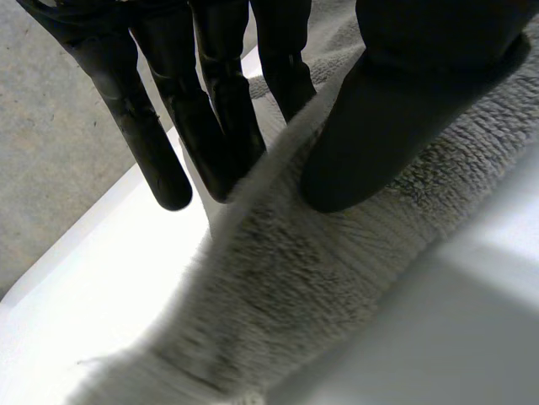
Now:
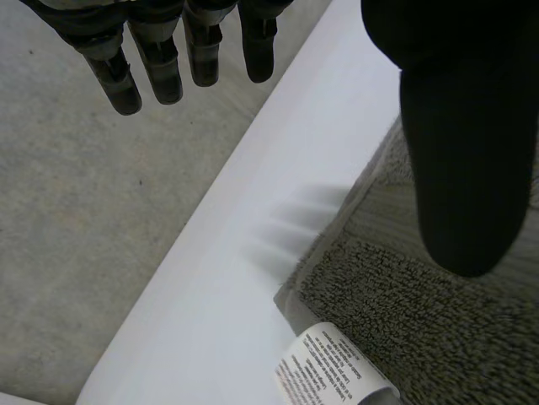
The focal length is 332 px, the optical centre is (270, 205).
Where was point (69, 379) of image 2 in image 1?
[1, 276]
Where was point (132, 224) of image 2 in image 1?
[81, 158]
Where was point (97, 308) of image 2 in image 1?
[36, 222]
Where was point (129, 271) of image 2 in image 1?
[71, 197]
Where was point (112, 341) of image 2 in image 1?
[45, 253]
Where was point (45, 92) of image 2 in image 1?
[16, 21]
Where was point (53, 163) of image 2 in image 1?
[15, 88]
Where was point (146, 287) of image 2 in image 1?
[84, 214]
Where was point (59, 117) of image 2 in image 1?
[27, 48]
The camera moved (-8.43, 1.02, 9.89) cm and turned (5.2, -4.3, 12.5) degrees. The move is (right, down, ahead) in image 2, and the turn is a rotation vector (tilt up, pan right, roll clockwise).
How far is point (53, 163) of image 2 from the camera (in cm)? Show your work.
In image 1: (15, 88)
Lens distortion: small
With the camera's turn undone = (15, 88) rotated by (-5.2, 4.3, -12.5) degrees = (42, 176)
Parallax in y = 176 - 163 = 13 px
Pixels from centre = 176 - 205 = -29 px
Depth = (focal length · move down - pixels from centre · move ahead) / parallax = (332 · 1.02 - (-29) · 9.89) / 13 = (338.64 - (-286.81)) / 13 = 625.45 / 13 = 48.1 cm
